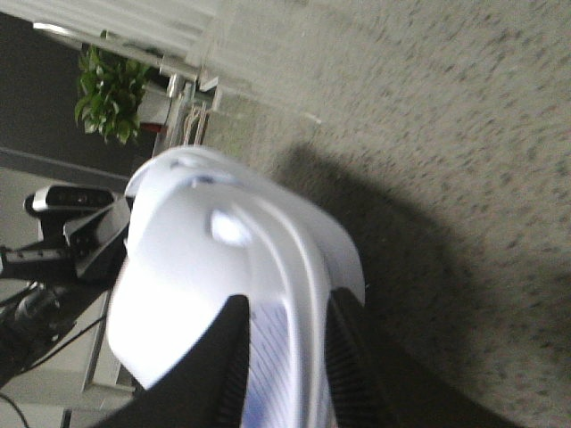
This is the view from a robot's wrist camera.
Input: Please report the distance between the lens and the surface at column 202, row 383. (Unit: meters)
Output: I'd say 0.073 m.
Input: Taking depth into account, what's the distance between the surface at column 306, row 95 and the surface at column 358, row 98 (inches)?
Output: approx 3.8 in
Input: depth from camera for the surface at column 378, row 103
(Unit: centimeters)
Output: 26.7 cm or so.
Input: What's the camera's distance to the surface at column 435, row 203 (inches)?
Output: I'd say 7.9 in.
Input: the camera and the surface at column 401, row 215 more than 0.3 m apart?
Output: No.
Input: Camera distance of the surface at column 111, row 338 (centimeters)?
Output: Close to 22.5 cm.
